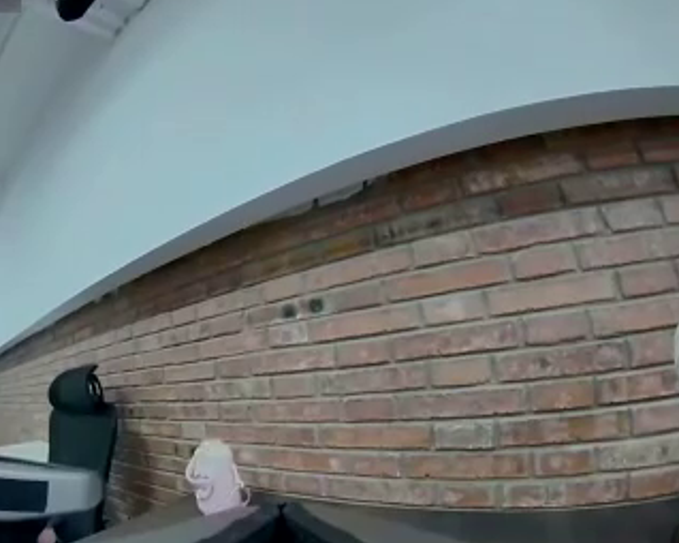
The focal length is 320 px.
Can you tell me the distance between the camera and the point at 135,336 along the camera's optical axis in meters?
0.971

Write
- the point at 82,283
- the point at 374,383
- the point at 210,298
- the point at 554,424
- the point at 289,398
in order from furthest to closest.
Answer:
the point at 82,283, the point at 210,298, the point at 289,398, the point at 374,383, the point at 554,424

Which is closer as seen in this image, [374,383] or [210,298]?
[374,383]

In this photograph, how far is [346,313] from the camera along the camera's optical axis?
677mm

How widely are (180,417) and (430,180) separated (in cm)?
91.1

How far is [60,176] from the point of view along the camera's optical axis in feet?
4.033

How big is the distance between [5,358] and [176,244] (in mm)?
2714

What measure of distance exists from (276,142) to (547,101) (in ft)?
1.629

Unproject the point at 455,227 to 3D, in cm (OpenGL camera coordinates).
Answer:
(22.3, 8.8, -62.8)

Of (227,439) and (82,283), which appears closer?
(227,439)

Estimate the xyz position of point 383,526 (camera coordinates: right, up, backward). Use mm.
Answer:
(96, -449, -466)

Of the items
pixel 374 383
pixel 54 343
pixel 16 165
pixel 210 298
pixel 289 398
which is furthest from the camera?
pixel 16 165

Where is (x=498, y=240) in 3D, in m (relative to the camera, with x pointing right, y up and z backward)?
(0.293, 0.064, -0.591)

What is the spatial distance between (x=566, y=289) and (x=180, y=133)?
0.972 meters

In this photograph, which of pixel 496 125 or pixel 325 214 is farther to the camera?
pixel 325 214

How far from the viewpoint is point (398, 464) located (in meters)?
0.563

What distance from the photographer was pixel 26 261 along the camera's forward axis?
1.321 metres

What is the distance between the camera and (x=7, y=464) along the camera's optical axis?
0.333 feet

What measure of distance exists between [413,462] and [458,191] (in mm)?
535

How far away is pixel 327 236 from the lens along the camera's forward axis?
73.4 cm

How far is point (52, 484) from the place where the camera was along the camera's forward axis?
0.113 metres

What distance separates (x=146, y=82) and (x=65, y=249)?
0.736 m

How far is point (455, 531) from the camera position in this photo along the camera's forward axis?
42.5 cm
